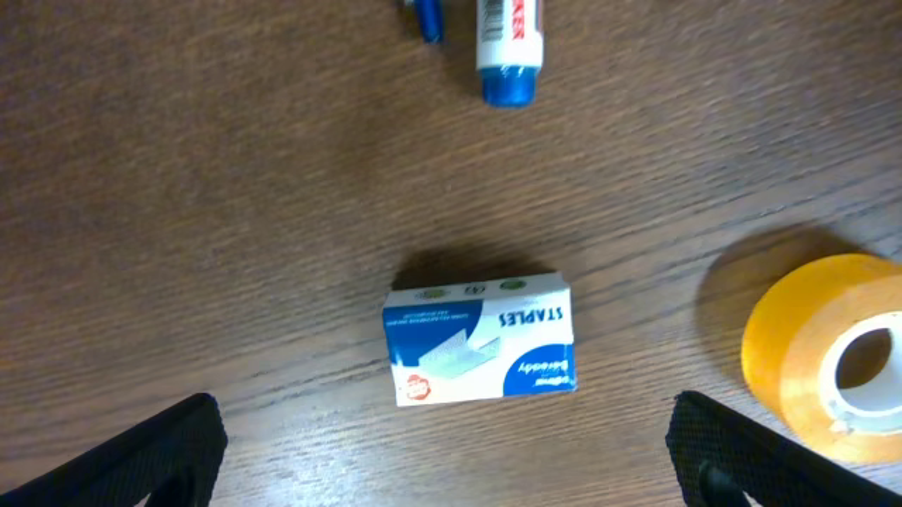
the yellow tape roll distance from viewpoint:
116 millimeters.
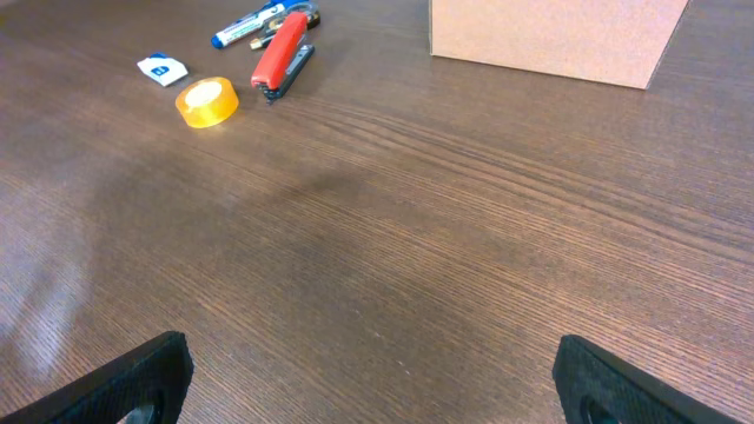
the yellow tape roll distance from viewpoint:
359 millimeters.
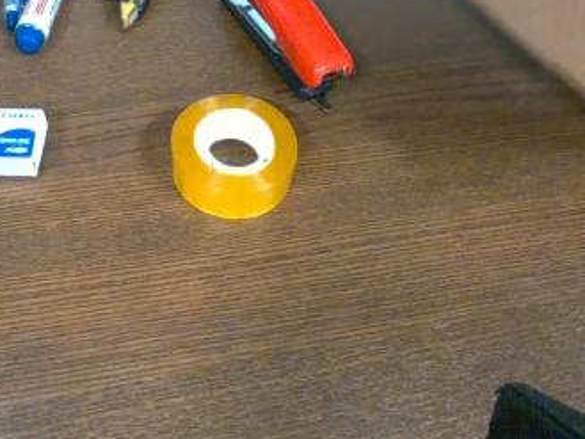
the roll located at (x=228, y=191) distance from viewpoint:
236 millimeters.
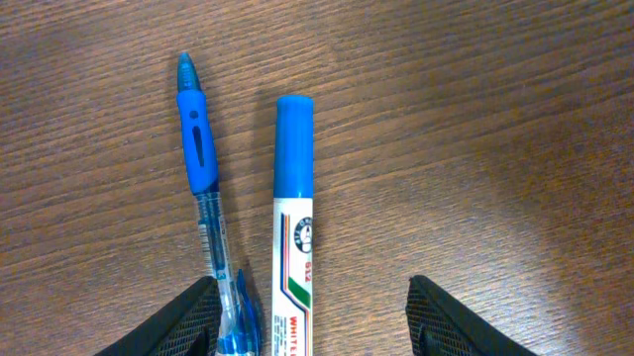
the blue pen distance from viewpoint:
122 millimeters.
